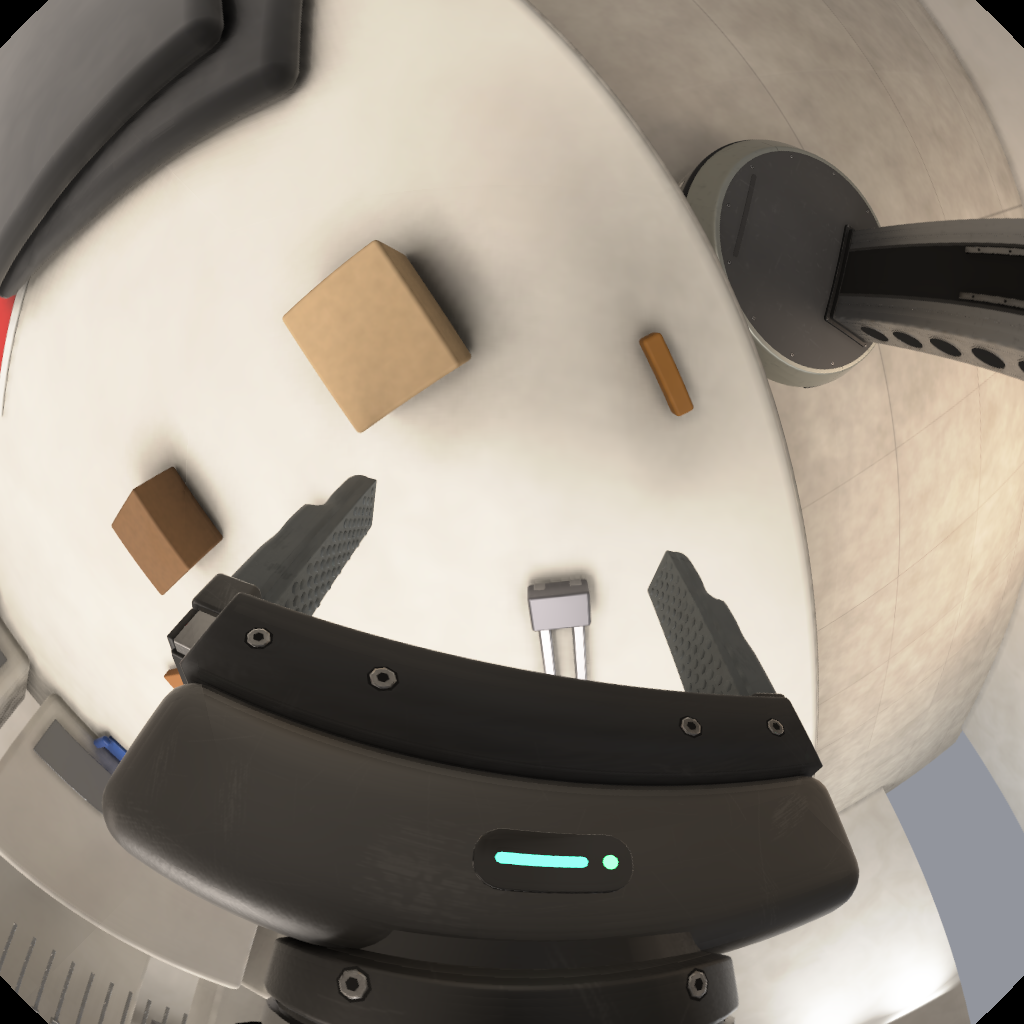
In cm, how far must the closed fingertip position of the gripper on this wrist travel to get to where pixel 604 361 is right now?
9.2

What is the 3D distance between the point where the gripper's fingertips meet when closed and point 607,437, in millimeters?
75

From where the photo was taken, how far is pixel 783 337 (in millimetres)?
623

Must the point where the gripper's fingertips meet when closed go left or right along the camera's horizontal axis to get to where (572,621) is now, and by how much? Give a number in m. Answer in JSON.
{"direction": "right", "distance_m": 0.031}

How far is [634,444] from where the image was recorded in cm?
19.6

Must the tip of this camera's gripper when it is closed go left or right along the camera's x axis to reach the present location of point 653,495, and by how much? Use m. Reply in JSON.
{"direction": "right", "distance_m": 0.070}

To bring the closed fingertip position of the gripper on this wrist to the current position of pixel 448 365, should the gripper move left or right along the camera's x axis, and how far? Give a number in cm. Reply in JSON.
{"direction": "left", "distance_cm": 2.6}

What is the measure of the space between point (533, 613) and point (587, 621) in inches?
1.22

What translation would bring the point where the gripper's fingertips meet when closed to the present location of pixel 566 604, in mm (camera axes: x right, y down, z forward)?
(26, 40, 68)

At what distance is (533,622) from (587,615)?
3.0cm

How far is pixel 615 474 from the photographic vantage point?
203mm

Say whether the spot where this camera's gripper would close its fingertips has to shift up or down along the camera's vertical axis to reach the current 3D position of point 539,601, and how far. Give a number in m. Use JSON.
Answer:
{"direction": "down", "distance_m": 0.038}

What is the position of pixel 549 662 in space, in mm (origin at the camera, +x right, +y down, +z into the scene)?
(23, 94, 248)

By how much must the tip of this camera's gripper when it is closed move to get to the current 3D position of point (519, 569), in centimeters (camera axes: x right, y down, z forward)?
(0.1, 2.2, 7.5)

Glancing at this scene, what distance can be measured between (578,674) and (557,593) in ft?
0.235

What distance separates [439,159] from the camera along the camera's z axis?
5.45 inches

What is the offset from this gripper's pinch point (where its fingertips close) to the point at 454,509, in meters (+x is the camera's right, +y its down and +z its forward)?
(-0.033, -0.011, 0.061)

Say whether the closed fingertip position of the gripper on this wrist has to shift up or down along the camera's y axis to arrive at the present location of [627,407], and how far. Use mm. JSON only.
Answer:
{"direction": "up", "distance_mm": 59}

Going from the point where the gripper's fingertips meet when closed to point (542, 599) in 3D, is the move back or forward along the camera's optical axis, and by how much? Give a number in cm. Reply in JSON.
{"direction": "forward", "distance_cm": 6.7}

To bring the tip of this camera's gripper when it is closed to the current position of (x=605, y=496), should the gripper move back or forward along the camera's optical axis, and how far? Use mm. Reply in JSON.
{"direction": "forward", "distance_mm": 55}
